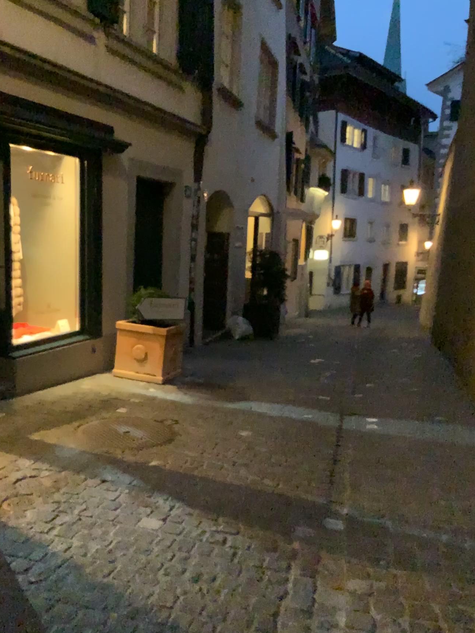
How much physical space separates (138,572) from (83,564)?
0.23 m

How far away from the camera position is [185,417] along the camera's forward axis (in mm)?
4634

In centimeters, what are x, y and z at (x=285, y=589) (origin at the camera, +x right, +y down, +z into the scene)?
(19, 109, 239)

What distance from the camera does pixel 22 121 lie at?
4.59m

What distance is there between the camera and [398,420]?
4923 millimetres

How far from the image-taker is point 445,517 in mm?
3125

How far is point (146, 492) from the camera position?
10.5 ft

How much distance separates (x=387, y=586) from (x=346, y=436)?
6.61 feet

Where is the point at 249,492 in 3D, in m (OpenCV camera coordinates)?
(0.07, 0.98, 3.30)

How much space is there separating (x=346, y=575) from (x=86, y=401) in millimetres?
2895

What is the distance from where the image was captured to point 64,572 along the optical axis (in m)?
2.34

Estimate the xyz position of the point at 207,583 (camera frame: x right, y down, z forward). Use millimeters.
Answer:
(-119, 1069, 2374)

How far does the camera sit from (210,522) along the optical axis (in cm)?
291

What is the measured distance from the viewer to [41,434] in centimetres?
394

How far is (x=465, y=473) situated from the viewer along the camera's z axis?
149 inches

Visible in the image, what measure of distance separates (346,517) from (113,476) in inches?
51.3

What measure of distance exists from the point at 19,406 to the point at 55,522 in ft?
6.53
